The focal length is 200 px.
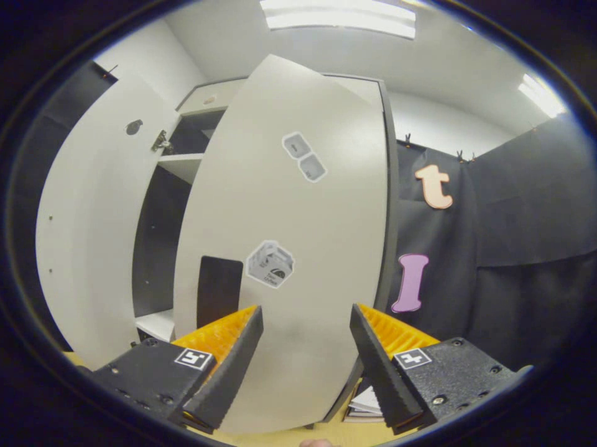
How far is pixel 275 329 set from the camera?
0.23 meters

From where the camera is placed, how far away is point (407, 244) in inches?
29.44

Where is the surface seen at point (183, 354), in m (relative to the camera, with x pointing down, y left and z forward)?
(0.069, 0.055, 0.061)

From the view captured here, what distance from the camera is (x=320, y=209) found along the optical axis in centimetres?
25.4

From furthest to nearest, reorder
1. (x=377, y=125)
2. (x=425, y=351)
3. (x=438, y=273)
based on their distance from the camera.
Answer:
1. (x=438, y=273)
2. (x=377, y=125)
3. (x=425, y=351)

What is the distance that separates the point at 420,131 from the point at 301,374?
1376 millimetres

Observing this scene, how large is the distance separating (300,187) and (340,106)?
0.20 metres

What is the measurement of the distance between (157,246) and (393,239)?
0.52m

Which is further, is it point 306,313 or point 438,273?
point 438,273

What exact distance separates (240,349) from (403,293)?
2.649 feet

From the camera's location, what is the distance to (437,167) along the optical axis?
839 millimetres

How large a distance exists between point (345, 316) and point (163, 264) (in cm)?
47.8

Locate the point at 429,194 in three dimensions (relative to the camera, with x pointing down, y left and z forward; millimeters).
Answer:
(-165, -623, 796)

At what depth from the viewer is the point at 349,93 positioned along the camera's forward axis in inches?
11.84

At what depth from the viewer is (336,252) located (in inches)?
9.74

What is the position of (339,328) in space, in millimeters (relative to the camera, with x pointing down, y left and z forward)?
(160, -55, 231)

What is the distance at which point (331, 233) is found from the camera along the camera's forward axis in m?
0.25

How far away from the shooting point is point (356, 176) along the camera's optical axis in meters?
0.27

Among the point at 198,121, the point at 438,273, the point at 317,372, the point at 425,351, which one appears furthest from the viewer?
the point at 438,273

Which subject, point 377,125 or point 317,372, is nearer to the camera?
point 317,372

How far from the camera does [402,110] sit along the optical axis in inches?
39.34

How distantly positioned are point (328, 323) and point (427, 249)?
2.367 ft

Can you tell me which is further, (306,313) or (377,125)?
(377,125)
